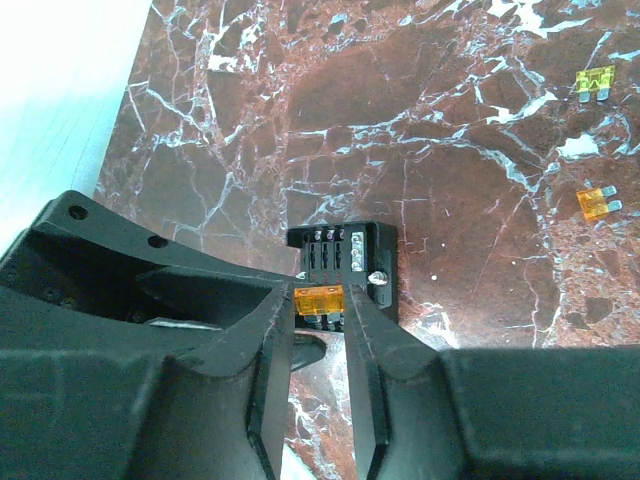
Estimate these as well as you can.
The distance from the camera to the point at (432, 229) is 29 cm.
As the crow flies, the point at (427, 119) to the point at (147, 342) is 25 cm.
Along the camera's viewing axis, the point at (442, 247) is 28 cm out.
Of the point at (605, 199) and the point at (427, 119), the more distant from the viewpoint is the point at (427, 119).
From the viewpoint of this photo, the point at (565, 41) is 25 cm away.
